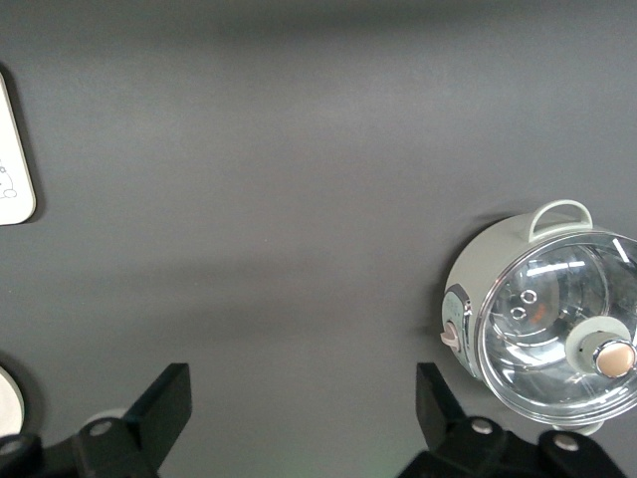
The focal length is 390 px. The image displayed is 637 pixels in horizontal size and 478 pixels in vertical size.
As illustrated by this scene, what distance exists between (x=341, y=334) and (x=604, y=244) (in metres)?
0.36

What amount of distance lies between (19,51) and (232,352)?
0.50 m

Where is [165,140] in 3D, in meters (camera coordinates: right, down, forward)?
(-0.211, -0.136, 0.522)

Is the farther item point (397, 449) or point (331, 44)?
point (397, 449)

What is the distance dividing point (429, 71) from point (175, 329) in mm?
516

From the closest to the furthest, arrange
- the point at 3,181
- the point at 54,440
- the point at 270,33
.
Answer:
the point at 270,33
the point at 3,181
the point at 54,440

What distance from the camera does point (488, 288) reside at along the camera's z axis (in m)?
0.44

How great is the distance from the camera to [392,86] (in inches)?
19.92

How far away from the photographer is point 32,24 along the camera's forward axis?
1.608 ft

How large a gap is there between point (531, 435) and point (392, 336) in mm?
300

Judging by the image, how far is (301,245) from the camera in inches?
21.85

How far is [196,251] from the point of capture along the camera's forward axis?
21.93 inches

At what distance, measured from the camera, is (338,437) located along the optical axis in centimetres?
62.9

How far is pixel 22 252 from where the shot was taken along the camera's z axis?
55.8 centimetres

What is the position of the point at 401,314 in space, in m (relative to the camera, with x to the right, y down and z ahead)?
(0.121, 0.111, 0.579)

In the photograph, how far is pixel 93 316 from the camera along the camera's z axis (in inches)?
22.85

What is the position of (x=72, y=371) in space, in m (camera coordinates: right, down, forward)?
(-0.393, 0.207, 0.602)

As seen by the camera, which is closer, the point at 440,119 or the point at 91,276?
the point at 440,119

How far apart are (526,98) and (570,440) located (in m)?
0.52

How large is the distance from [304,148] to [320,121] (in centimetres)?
4.2

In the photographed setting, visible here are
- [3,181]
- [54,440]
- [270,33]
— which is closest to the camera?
[270,33]

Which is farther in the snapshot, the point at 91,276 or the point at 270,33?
the point at 91,276

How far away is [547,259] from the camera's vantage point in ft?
1.54
